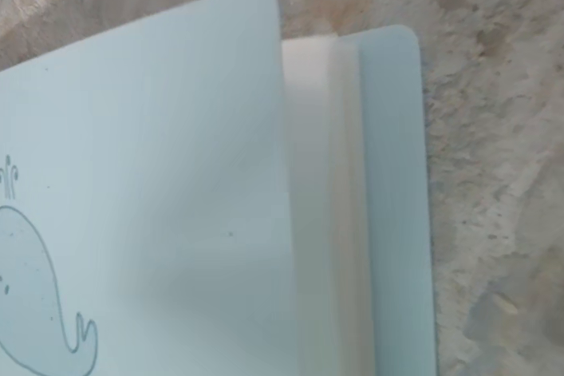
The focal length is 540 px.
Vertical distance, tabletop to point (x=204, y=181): 5.2 cm
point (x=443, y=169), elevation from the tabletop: 0.0 cm
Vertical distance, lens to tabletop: 13.1 cm
